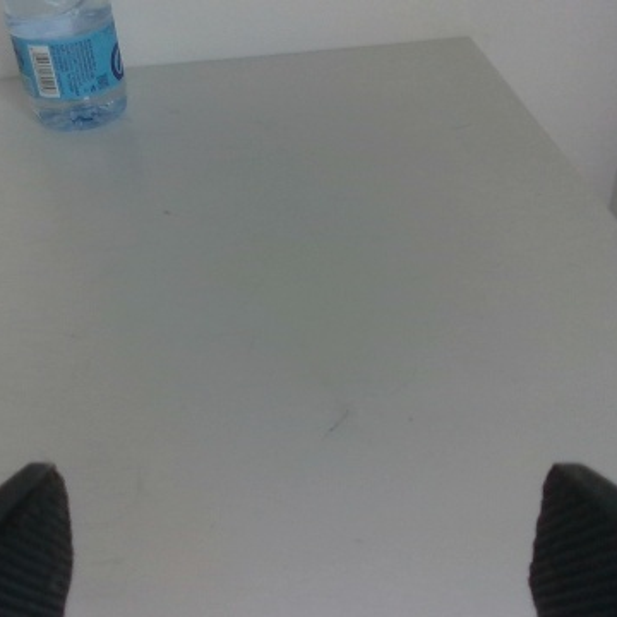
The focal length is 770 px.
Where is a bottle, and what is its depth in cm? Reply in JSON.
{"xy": [60, 28], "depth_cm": 48.4}
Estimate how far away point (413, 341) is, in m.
0.33
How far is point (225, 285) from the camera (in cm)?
37.4
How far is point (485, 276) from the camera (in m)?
0.36
